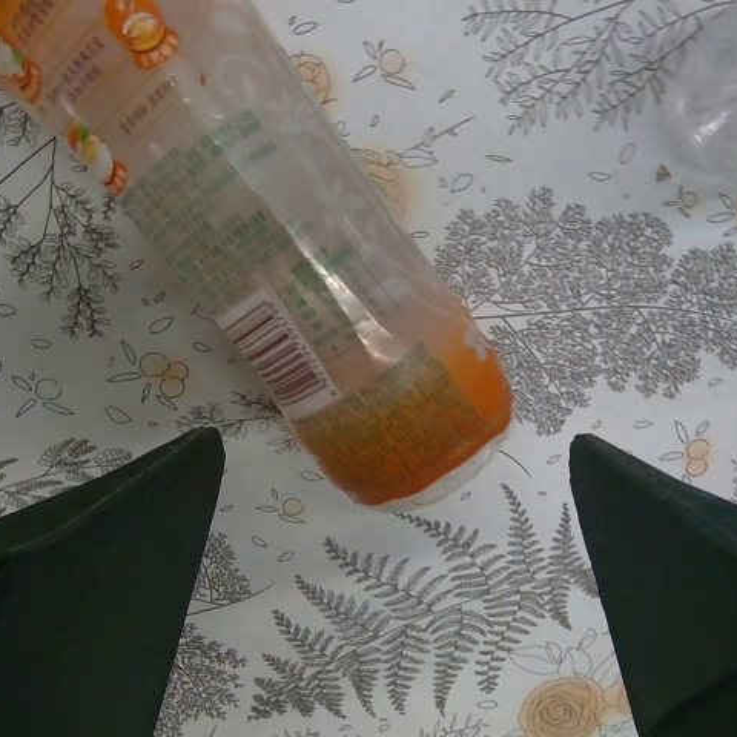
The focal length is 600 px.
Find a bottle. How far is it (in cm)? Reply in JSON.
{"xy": [177, 99], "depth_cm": 13.1}
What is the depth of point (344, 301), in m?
0.148
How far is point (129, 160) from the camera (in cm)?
13.7
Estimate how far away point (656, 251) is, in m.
0.219
